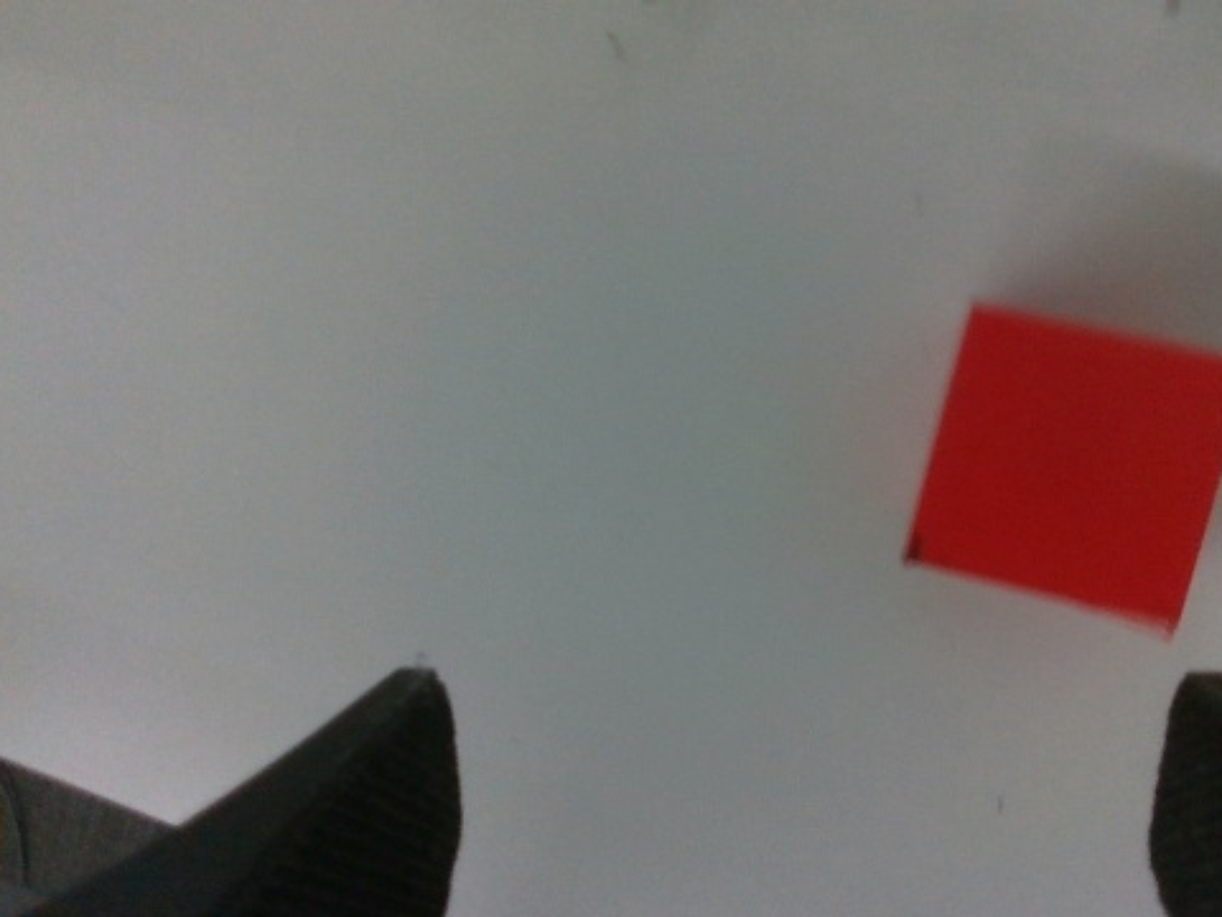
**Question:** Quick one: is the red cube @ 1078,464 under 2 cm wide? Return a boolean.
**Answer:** false

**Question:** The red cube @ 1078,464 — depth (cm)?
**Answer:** ~19.9 cm

